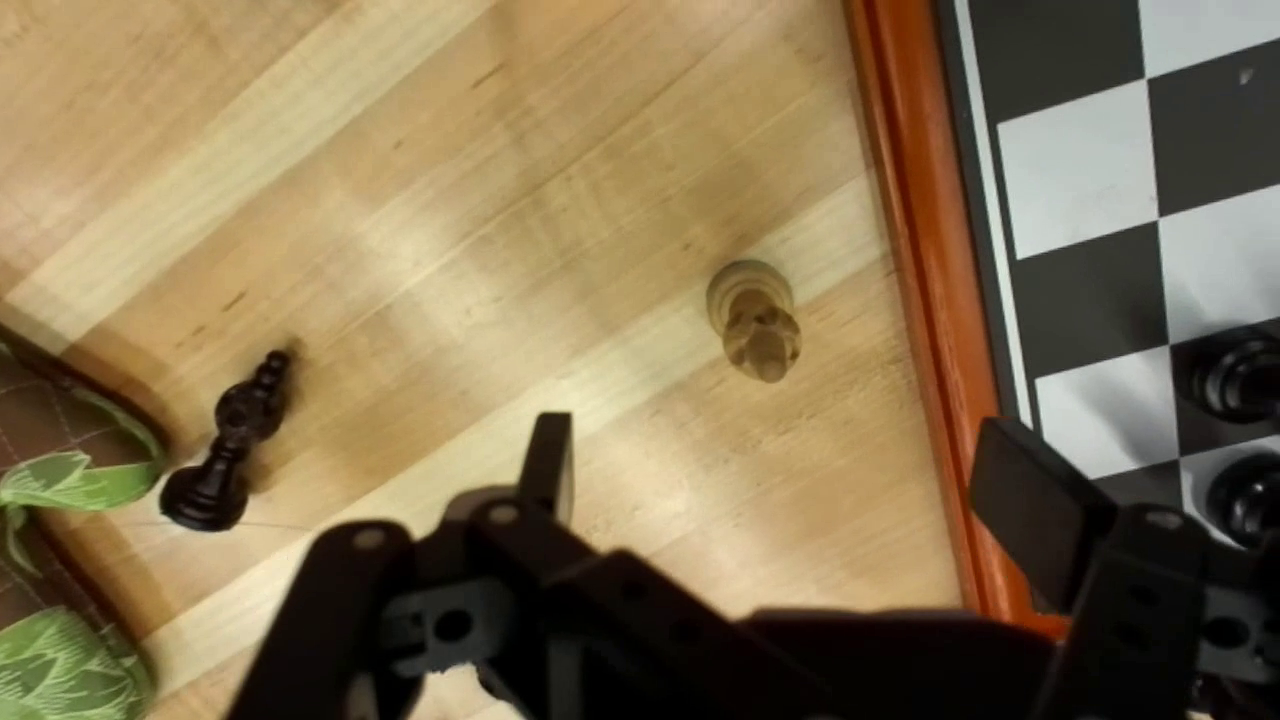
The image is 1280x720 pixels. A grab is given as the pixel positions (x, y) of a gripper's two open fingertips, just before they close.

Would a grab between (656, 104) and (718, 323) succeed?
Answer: No

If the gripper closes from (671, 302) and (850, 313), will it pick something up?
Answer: Yes

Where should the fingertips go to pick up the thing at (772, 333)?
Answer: [[697, 388], [809, 254]]

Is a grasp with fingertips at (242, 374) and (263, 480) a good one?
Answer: No

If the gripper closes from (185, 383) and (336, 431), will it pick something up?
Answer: Yes

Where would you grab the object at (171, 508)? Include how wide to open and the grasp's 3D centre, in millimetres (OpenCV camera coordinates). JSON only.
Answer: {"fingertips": [[199, 403], [306, 453]], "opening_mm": 42, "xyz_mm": [-141, 25, 268]}

